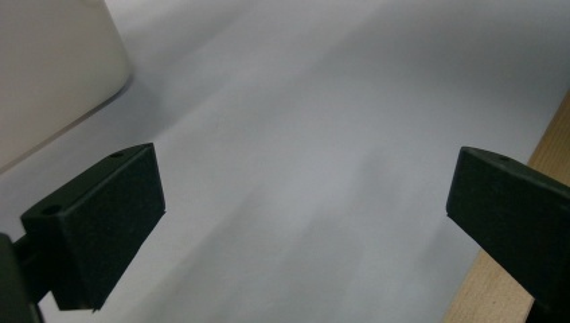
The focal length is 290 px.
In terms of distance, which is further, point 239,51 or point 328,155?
point 239,51

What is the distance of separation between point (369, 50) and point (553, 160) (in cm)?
11.7

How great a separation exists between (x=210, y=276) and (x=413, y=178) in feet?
0.34

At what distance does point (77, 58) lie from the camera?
132 millimetres

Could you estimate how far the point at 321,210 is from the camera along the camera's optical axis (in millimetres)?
133

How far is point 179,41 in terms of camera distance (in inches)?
7.47

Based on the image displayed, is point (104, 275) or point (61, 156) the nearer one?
point (104, 275)

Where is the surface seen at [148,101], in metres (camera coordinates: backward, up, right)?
(-0.164, 0.034, -0.077)

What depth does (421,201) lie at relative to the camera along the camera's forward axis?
0.449 feet

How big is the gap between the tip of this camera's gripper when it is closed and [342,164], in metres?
0.04

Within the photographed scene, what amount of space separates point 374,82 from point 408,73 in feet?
0.08

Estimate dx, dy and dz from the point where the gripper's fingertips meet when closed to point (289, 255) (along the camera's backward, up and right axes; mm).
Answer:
(-12, -37, -8)

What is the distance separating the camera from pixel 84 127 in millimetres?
154

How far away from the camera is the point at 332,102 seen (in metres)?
0.17

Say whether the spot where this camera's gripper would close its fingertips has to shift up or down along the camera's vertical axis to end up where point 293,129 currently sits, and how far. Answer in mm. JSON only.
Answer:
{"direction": "up", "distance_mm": 19}

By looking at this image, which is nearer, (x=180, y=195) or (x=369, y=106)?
(x=180, y=195)

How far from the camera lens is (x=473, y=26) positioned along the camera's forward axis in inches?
8.02

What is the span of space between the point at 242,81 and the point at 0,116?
11.1cm

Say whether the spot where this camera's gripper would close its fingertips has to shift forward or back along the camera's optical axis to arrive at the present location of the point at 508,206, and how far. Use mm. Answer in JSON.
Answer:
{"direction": "back", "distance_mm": 41}

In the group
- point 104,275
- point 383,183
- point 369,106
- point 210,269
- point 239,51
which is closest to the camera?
point 104,275

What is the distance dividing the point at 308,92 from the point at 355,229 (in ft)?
0.27

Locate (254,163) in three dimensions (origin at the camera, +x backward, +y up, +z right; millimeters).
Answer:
(-145, -1, -15)

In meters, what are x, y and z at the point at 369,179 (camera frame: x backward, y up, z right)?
(-0.142, -0.009, 0.041)

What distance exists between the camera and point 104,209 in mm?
64

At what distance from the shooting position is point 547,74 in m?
0.18

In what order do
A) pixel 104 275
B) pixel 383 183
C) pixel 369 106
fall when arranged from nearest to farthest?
pixel 104 275 → pixel 383 183 → pixel 369 106

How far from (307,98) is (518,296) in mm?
131
